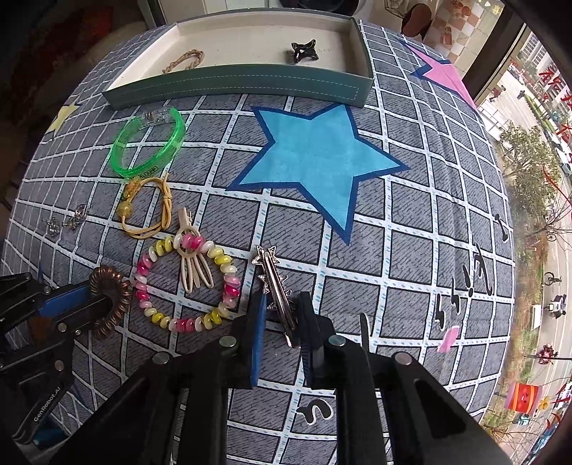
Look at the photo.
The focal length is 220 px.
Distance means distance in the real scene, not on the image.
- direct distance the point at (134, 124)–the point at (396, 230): 24.8 cm
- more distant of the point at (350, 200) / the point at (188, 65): The point at (188, 65)
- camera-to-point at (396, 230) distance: 13.9 cm
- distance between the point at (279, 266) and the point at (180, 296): 6.8 cm
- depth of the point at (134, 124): 15.5 cm
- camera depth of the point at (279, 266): 13.6 cm
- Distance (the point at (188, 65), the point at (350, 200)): 24.7 cm
